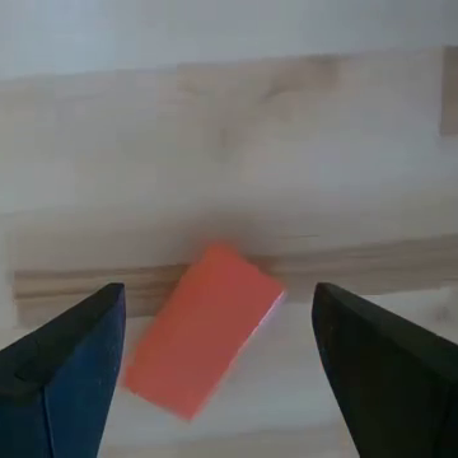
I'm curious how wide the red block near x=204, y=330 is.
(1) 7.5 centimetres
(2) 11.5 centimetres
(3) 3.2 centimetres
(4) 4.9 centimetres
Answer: 3
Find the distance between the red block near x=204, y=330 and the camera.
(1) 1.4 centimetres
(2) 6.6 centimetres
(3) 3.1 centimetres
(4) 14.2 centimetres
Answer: 4
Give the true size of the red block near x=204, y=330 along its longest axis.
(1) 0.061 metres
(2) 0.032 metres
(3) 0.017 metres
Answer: 1
